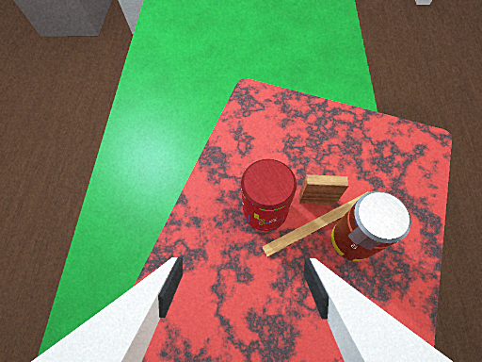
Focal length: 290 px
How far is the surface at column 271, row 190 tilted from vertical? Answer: approx. 90 deg
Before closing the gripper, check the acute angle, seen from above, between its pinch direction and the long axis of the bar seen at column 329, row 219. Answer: approx. 27 deg
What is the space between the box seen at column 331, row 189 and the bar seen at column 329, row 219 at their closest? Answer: approx. 7 millimeters
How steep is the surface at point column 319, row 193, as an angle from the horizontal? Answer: approx. 90 deg
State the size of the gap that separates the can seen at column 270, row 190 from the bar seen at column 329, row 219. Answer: approx. 15 millimeters
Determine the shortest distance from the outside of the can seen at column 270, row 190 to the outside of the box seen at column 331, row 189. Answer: approx. 21 millimeters
